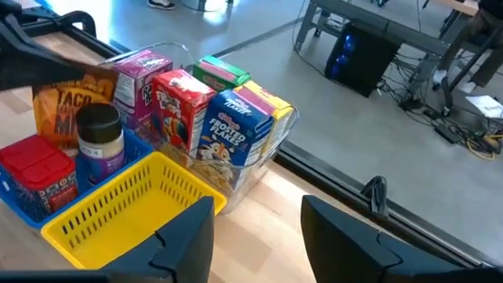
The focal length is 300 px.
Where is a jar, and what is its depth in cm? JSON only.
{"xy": [100, 134], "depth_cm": 30.0}
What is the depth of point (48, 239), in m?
0.264
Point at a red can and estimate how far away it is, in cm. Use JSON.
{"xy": [41, 167], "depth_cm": 28.2}
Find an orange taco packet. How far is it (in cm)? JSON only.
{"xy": [60, 99], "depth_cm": 30.5}
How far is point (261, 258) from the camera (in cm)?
36.0
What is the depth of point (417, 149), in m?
2.233
